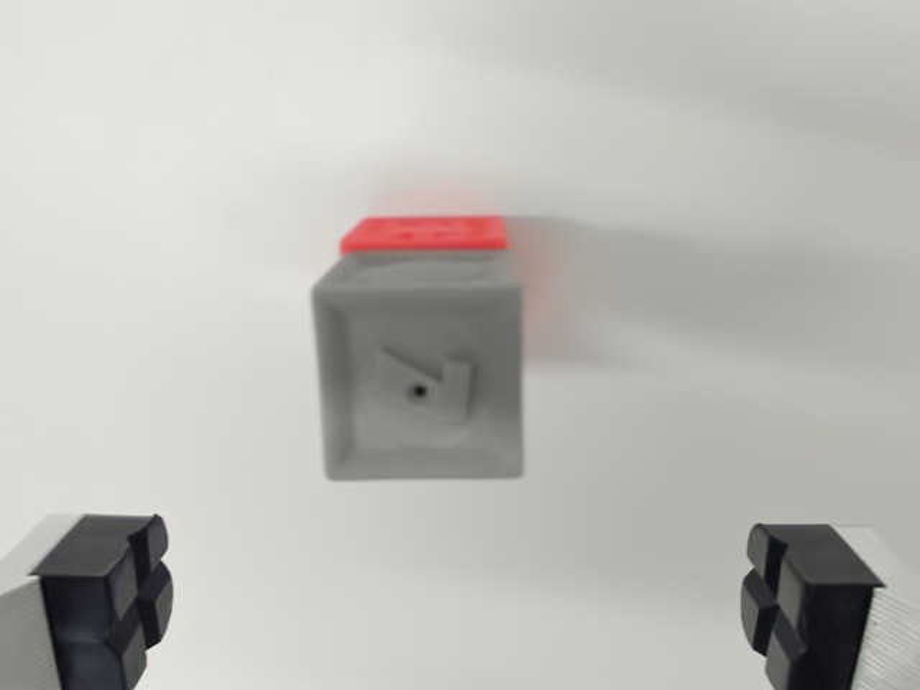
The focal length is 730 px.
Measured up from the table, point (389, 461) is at 10 centimeters.
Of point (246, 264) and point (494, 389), point (494, 389) is higher.
